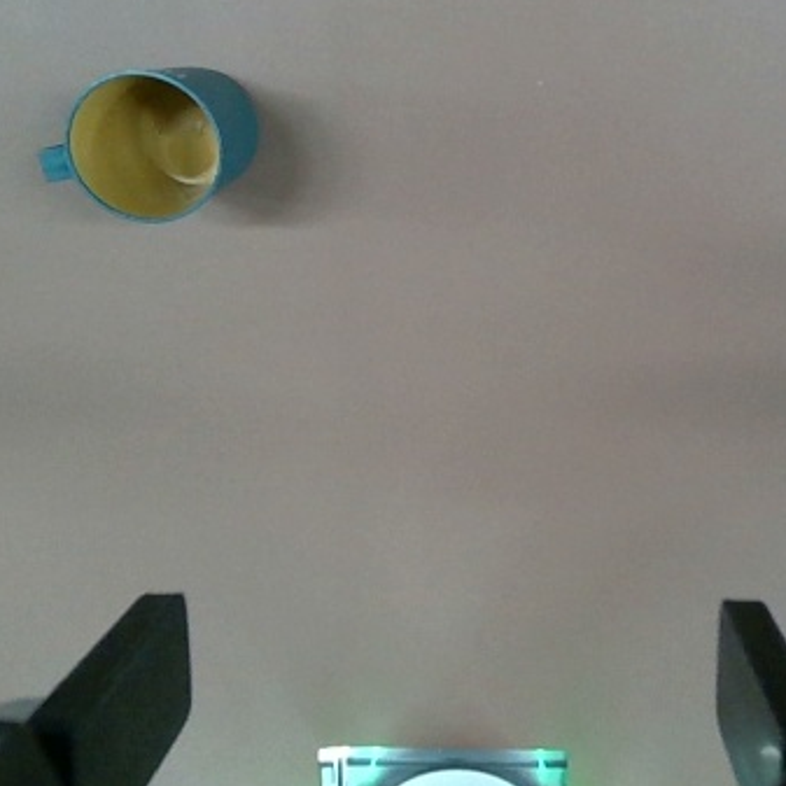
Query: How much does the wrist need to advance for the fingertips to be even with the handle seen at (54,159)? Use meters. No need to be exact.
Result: 0.35 meters
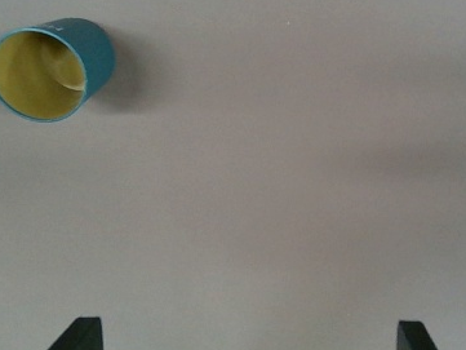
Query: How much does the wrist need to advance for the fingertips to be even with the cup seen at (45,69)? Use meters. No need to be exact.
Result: 0.36 meters
